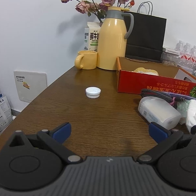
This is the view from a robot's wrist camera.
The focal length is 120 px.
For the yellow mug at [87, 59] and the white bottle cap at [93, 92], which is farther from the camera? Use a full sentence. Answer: In terms of distance to the camera, between the yellow mug at [87, 59] and the white bottle cap at [93, 92] the larger belongs to the yellow mug.
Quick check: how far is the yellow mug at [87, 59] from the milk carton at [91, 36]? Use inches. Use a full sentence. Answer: The yellow mug at [87, 59] and the milk carton at [91, 36] are 6.1 in apart.
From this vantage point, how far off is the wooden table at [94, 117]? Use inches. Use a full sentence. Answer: The distance between the lens and the wooden table at [94, 117] is 10.1 in.
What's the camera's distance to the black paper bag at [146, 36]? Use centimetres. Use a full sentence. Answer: From the viewpoint of this photo, the black paper bag at [146, 36] is 61.7 cm away.
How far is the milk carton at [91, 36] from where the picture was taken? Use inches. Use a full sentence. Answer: The milk carton at [91, 36] appears at a camera distance of 22.8 in.
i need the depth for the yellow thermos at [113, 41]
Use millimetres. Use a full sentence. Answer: From the viewpoint of this photo, the yellow thermos at [113, 41] is 510 mm away.
